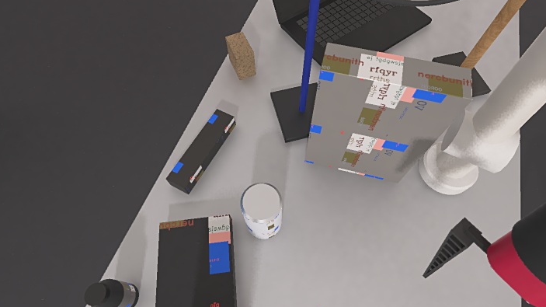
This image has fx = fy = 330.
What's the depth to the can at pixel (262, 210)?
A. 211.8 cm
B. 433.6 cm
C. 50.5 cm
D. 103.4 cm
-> C
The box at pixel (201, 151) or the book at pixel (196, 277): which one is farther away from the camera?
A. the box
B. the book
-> A
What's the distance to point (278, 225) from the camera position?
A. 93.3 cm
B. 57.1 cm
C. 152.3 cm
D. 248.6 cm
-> B
